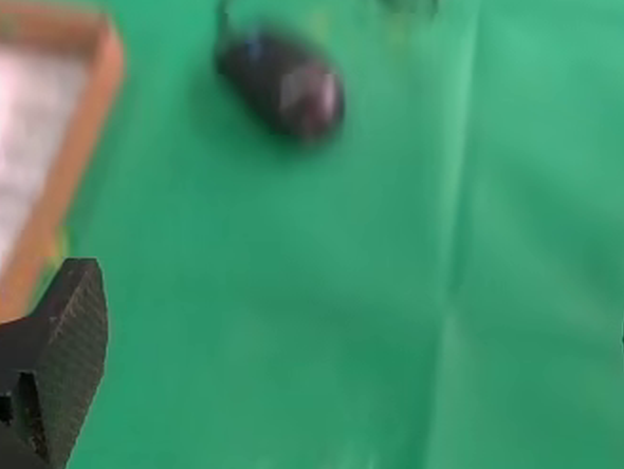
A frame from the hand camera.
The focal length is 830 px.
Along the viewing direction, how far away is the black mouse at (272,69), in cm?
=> 49.1 centimetres
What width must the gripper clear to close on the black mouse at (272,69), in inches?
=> 2.1 inches
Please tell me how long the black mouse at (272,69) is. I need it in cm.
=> 8.4 centimetres
